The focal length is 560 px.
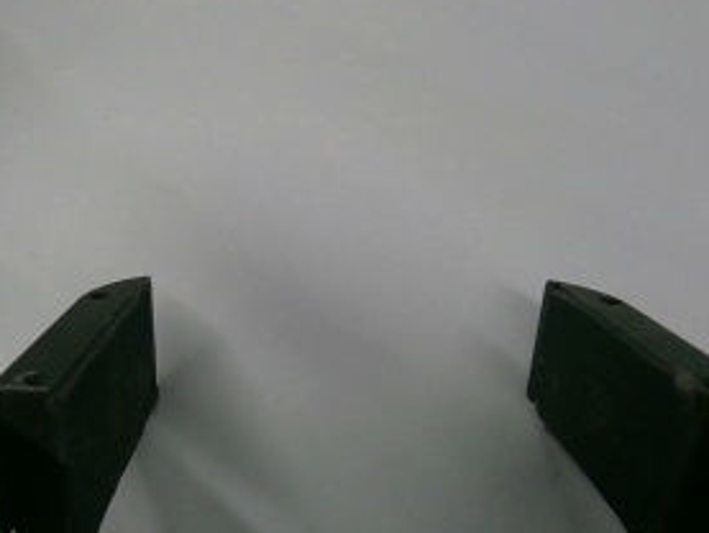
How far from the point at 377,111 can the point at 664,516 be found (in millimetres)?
104

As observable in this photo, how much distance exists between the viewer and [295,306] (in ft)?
0.372

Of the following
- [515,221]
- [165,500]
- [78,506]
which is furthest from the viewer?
[515,221]

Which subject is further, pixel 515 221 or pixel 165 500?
pixel 515 221

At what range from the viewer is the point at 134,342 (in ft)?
0.255

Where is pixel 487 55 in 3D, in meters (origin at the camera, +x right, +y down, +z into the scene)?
(0.036, -0.058, 0.157)

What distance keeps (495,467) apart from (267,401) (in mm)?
42

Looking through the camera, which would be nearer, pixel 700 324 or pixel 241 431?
pixel 241 431

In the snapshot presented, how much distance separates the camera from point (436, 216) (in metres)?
0.124

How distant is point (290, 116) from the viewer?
0.458 feet

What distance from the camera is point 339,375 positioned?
106 millimetres

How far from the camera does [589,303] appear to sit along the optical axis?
0.273 ft

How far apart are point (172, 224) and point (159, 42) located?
0.061 m

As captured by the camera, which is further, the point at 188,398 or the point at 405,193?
the point at 405,193

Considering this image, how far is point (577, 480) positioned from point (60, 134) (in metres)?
0.134

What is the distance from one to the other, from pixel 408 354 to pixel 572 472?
3.4cm

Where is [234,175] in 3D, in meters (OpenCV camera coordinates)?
(-0.028, -0.021, 0.129)

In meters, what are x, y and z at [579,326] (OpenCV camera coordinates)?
(0.031, 0.008, 0.082)

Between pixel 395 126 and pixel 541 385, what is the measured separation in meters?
0.067

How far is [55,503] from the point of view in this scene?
58 millimetres

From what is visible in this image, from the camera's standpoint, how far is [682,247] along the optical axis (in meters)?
0.129

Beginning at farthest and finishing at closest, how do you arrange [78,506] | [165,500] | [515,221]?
[515,221] → [165,500] → [78,506]

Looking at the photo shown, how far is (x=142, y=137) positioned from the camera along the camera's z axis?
12.4cm
